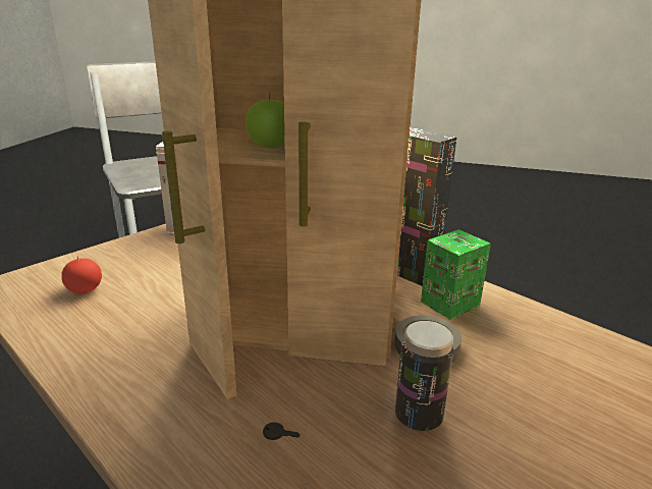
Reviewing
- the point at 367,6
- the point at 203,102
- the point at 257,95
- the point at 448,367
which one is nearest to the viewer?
the point at 203,102

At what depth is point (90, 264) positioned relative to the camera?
0.927 meters

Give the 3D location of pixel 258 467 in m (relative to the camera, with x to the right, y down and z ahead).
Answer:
(-0.079, 0.261, 0.604)

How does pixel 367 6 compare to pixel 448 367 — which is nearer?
pixel 367 6

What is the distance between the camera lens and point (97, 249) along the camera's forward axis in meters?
1.106

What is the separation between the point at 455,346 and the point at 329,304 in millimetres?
208

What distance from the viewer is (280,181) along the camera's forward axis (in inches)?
33.55

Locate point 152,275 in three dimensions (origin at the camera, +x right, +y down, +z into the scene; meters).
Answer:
(-0.340, 0.061, 1.007)

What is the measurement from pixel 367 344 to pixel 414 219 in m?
0.291

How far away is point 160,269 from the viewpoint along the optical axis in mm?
1030

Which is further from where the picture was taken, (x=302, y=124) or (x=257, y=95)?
(x=257, y=95)

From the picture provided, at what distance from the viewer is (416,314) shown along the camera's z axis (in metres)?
0.899

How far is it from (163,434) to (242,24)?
57.7 centimetres

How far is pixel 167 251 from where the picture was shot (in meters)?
1.103

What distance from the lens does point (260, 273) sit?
93.5 centimetres

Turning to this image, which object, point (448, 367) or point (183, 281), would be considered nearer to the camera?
point (448, 367)

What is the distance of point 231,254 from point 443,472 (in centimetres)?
51.2

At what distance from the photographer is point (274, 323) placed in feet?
2.795

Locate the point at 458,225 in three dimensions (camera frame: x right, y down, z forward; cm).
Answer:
(71.4, -10.1, 276.4)

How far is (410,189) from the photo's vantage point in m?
0.934

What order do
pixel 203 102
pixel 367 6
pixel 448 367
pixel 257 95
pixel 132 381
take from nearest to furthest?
pixel 203 102 → pixel 367 6 → pixel 448 367 → pixel 132 381 → pixel 257 95

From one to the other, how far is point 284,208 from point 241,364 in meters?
0.267

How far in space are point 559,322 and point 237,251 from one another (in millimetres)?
574
